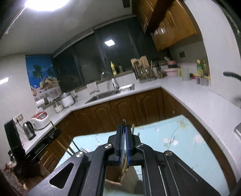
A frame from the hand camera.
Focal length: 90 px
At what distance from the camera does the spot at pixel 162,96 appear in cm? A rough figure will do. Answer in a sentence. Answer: I'd say 114 centimeters.
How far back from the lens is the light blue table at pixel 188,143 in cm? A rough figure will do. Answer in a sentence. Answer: It's about 30 centimeters away.
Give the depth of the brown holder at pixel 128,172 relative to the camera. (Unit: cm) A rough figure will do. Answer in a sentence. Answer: I'd estimate 18 centimeters.
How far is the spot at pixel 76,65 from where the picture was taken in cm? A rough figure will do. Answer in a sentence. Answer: The camera is 183 centimeters from the spot at pixel 76,65.
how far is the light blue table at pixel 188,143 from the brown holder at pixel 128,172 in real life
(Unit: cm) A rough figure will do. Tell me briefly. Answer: Somewhere around 30 centimeters.
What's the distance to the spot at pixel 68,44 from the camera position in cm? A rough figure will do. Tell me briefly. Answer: 161 centimeters, roughly.
